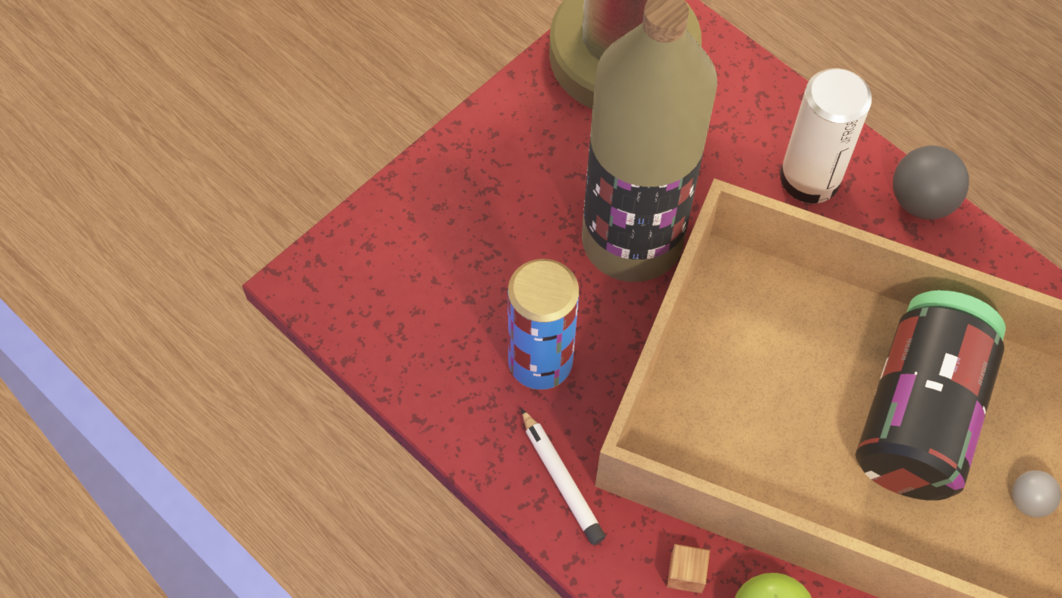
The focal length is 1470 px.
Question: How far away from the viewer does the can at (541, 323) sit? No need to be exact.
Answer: 109 cm

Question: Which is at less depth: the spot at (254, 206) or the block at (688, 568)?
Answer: the block at (688, 568)

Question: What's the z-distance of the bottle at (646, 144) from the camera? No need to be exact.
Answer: 106 cm

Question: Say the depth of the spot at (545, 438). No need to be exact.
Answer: 117 cm

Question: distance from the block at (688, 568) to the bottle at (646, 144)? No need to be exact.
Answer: 32 cm

